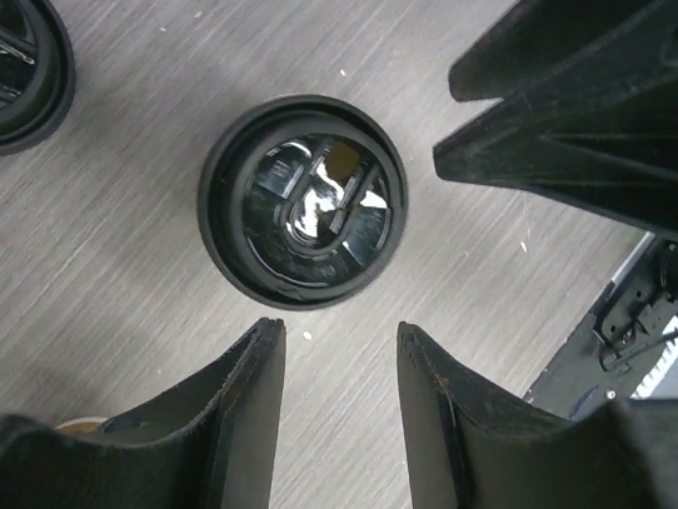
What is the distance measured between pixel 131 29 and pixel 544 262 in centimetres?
33.4

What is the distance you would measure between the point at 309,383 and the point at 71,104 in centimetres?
22.2

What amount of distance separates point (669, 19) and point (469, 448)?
88mm

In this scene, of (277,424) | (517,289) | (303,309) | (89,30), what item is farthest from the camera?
(517,289)

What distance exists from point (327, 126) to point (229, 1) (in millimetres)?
155

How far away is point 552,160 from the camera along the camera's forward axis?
139 mm

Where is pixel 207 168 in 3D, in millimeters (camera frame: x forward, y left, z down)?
(188, 50, -32)

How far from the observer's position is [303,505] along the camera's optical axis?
351 mm

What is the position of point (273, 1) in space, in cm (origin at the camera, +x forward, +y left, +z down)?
(29.8, 3.9, -15.1)

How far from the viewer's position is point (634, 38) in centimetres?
9.9

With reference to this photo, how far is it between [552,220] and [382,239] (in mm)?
245

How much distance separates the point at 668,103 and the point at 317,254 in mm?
126

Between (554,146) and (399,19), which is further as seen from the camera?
(399,19)

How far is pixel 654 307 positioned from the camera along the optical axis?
43.6 centimetres

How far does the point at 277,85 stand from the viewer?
30.5cm

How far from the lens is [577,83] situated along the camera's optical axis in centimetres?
11.2

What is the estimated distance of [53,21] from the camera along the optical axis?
8.98 inches

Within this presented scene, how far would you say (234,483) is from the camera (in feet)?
0.267

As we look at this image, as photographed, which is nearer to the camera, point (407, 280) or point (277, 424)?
point (277, 424)

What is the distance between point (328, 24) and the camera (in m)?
0.311

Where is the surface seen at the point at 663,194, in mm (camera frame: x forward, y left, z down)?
(135, -91, -17)

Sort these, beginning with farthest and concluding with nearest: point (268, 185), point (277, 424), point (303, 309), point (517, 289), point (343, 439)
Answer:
point (517, 289)
point (343, 439)
point (303, 309)
point (268, 185)
point (277, 424)
